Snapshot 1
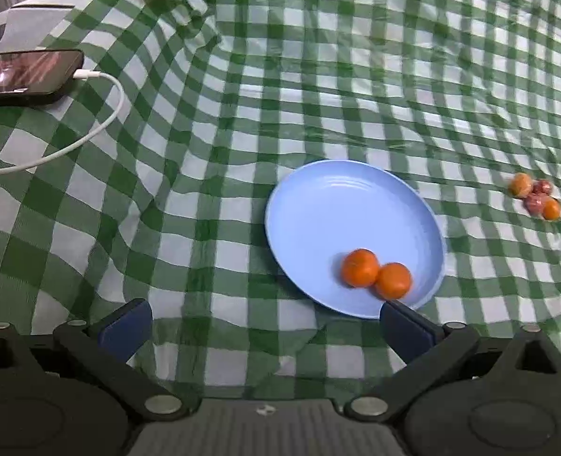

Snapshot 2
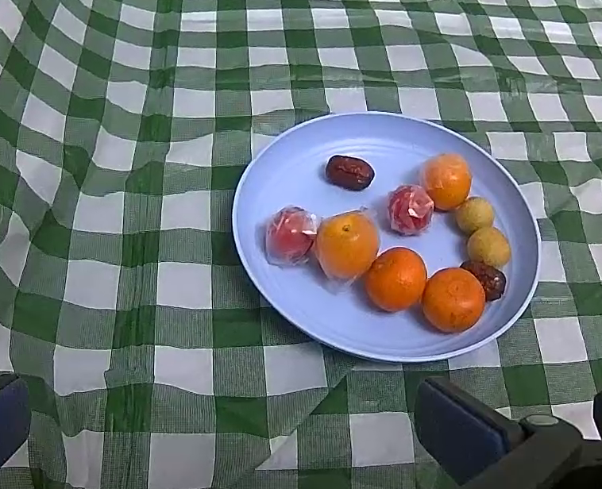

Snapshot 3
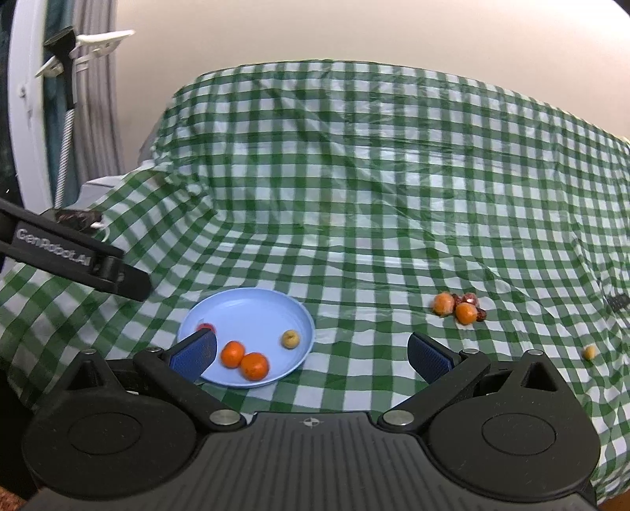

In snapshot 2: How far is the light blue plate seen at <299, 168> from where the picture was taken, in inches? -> 16.2 in.
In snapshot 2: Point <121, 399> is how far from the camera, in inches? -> 11.6 in.
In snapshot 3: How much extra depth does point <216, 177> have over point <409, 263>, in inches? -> 3.8 in.
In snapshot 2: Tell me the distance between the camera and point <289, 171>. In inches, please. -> 16.0 in.
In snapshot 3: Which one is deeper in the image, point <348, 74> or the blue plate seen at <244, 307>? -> Point <348, 74>.
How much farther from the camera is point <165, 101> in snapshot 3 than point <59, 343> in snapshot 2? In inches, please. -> 20.6 in.
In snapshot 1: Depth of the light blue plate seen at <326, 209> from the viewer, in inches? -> 15.4 in.
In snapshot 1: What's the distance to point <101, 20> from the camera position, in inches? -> 12.4 in.
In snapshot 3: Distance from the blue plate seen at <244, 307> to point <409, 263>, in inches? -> 13.9 in.
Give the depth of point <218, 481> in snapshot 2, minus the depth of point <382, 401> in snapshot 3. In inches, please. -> -2.3 in.
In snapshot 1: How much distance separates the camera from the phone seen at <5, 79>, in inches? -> 8.2 in.
